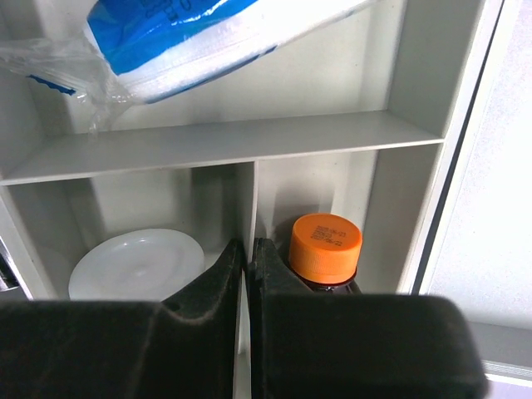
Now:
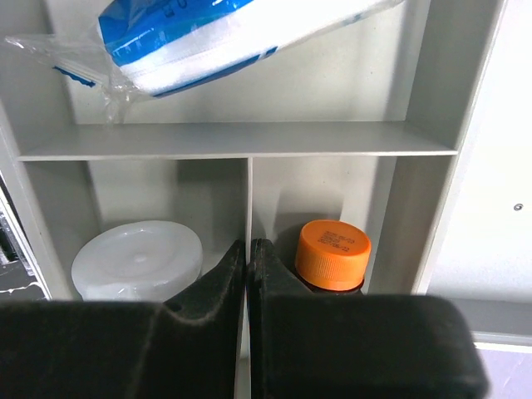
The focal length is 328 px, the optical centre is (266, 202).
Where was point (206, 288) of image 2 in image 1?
on the gripper
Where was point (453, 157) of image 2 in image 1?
moved
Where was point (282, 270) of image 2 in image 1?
on the gripper
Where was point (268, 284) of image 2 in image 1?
on the gripper
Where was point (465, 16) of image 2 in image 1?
out of view
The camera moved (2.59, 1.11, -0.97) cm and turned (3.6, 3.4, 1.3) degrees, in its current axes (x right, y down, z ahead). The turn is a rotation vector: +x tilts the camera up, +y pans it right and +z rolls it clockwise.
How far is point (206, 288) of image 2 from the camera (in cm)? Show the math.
Match in image 1: it moves with the camera, so can't triangulate
Estimated depth ≈ 8.2 cm
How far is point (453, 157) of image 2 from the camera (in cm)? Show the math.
Match in image 1: it moved, so can't triangulate
Estimated depth ≈ 11.7 cm
